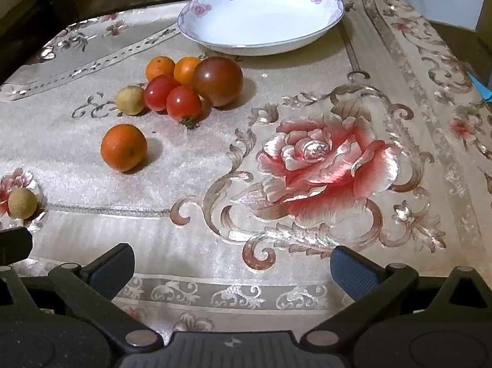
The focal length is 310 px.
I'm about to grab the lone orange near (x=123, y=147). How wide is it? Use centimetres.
3.6 cm
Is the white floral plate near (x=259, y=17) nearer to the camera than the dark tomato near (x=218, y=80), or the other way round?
The dark tomato
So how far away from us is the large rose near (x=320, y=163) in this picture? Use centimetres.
20.7 cm
